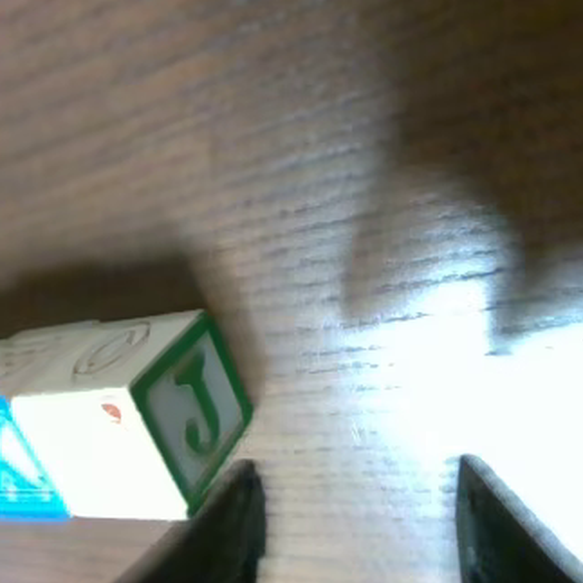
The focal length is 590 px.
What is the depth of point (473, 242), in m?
0.101
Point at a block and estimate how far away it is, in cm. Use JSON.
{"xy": [132, 410], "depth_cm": 10.2}
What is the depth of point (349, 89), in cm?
9.5
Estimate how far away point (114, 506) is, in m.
0.115
